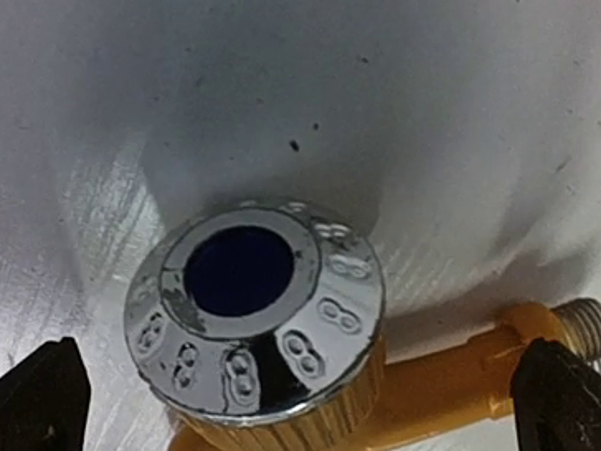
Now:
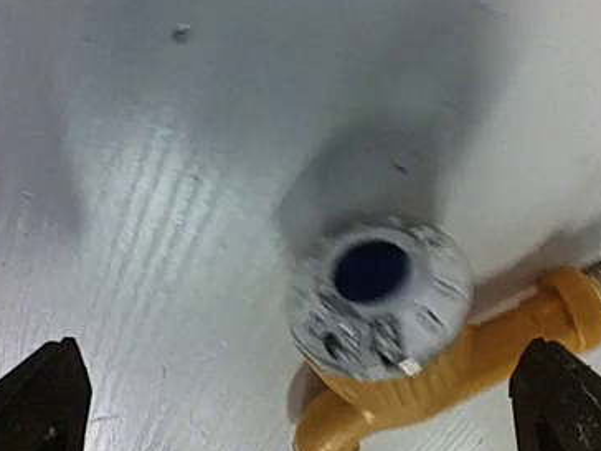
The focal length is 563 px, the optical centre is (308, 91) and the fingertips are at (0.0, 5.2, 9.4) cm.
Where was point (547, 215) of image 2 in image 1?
[512, 236]
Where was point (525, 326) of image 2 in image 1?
[470, 371]
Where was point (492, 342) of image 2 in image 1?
[424, 386]
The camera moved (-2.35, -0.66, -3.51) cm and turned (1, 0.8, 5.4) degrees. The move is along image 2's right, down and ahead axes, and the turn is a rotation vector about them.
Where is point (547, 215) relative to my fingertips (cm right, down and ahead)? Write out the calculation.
Same point in image 1: (512, 236)
Lens distortion: too large to triangulate
Depth by eye ~ 14.7 cm
Right of the camera ~ 6.8 cm
Down from the camera ~ 3.5 cm
Offset = (right, down, depth) - fingertips = (6.8, 3.5, 14.7) - (0.0, 5.2, 9.4) = (6.8, -1.7, 5.3) cm
Between the fingers? no
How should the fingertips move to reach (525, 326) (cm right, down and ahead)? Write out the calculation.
Same point in image 1: (470, 371)
Lens distortion: large, but it has little effect on this depth
With the camera's turn undone = (470, 371) rotated by (-1, -0.8, -5.4) degrees = (489, 366)
Disparity in y = 366 - 326 = 40 px
Pixels from centre = 366 - 91 = 275 px
Depth = (focal length * move down - pixels from centre * move ahead) / disparity = (563 * (-0.66) - 275 * (-3.51)) / 40 = (-371.58 - (-965.25)) / 40 = 593.67 / 40 = 14.8 cm
Right of the camera ~ 6.4 cm
Down from the camera ~ 6.9 cm
Offset = (right, down, depth) - fingertips = (6.4, 6.9, 14.8) - (0.0, 5.2, 9.4) = (6.4, 1.7, 5.4) cm
Between the fingers? no
